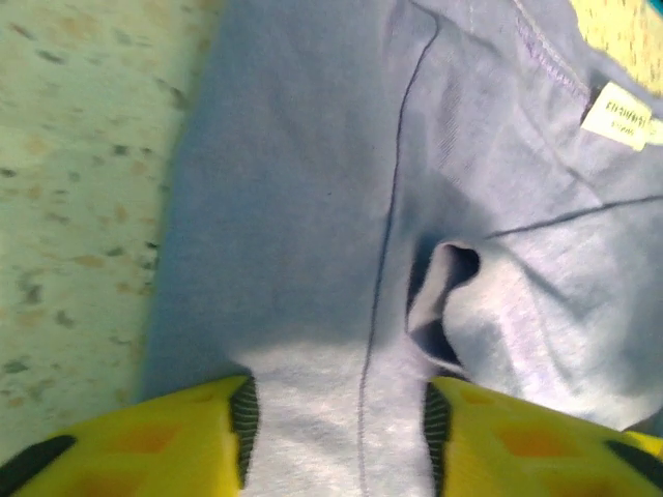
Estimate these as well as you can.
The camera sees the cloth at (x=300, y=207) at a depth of 9.4 cm.
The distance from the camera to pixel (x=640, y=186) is 17.2 cm.
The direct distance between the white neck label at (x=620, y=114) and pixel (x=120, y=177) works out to 17.5 cm.
